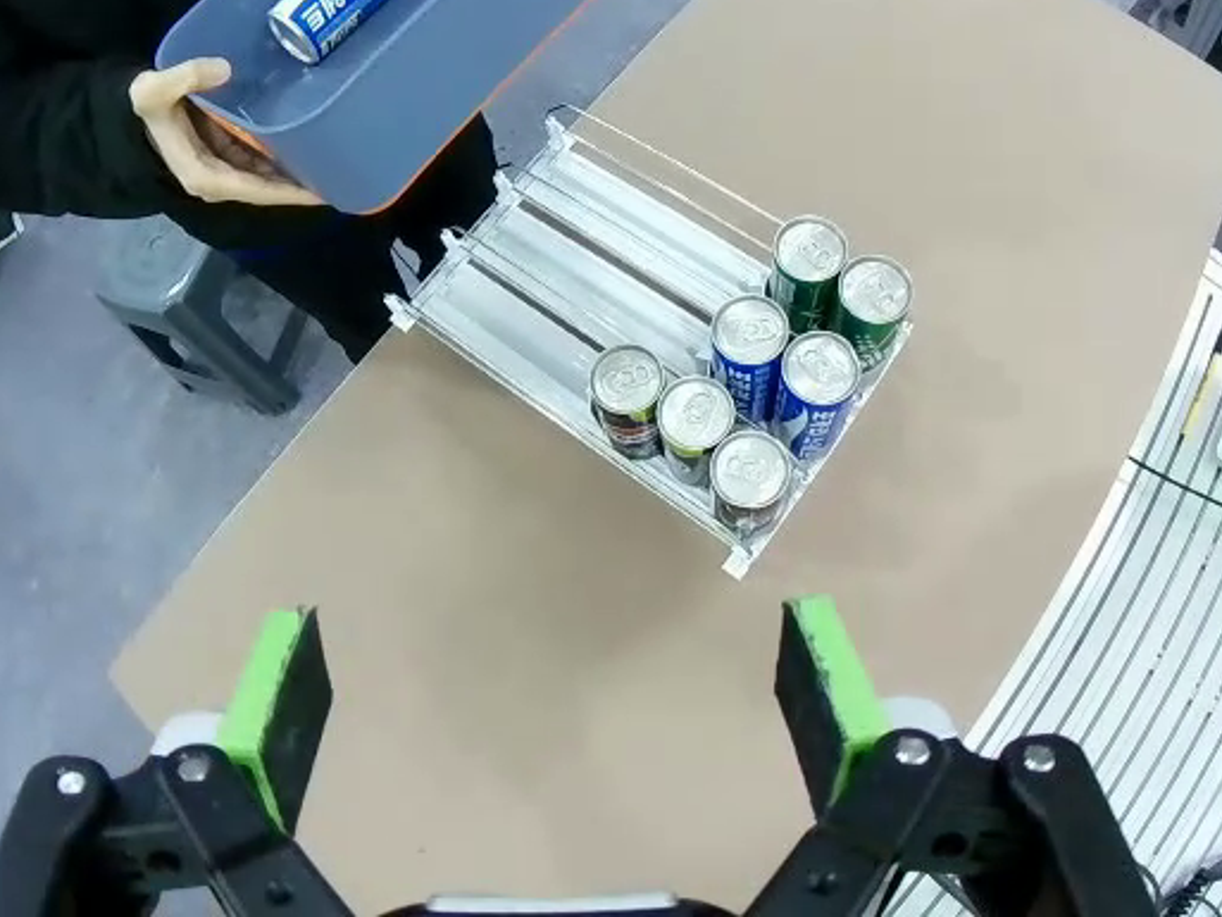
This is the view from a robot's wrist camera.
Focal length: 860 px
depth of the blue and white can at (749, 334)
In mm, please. approx. 553 millimeters
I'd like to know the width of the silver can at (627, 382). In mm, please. approx. 43 millimeters
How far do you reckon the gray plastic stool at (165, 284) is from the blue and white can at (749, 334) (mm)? approx. 1206 millimeters
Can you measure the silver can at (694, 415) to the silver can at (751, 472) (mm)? approx. 54 millimeters
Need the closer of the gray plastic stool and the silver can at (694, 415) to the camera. the silver can
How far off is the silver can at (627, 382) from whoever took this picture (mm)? approx. 575 millimeters
